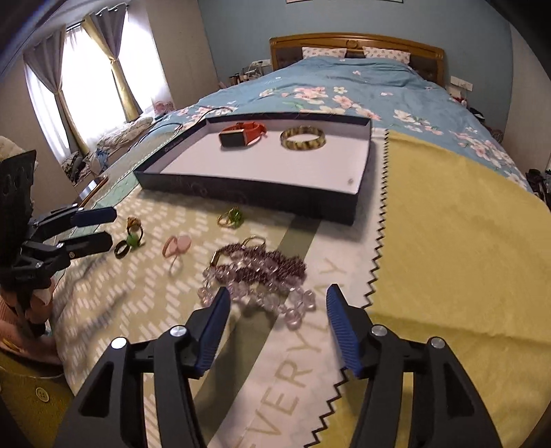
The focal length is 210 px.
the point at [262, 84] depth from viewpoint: 40.8 inches
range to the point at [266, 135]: 11.8 inches
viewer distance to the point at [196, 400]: 3.7 inches
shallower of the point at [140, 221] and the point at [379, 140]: the point at [140, 221]
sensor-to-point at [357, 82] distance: 35.0 inches
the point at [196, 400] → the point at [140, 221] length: 8.1 inches
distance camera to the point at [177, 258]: 6.7 inches
